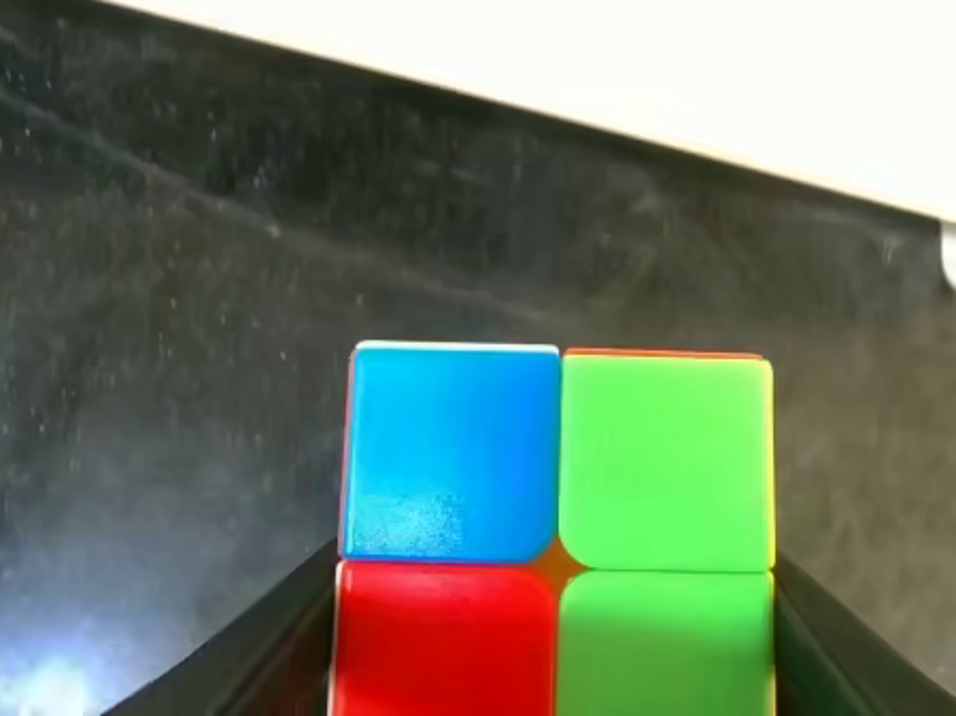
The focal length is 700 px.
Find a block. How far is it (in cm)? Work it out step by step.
Location: (453, 404)
Opposite edges: (447, 562), (454, 345)
Size in the image = √((454 - 447)² + (562 - 345)²) = 217 px
Actual size ≈ 2.4 cm
Distance from the camera = focal length · actual size / size in the image = 700 · 2.4 / 217 = 7.7 cm
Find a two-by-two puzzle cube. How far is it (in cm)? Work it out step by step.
Location: (532, 457)
Opposite edges: (342, 528), (772, 534)
Size in the image = √((772 - 342)² + (534 - 528)²) = 430 px
Actual size ≈ 4.8 cm
Distance from the camera = focal length · actual size / size in the image = 700 · 4.8 / 430 = 7.8 cm
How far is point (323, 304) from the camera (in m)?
0.249
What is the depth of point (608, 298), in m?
0.281
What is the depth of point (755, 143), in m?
0.215
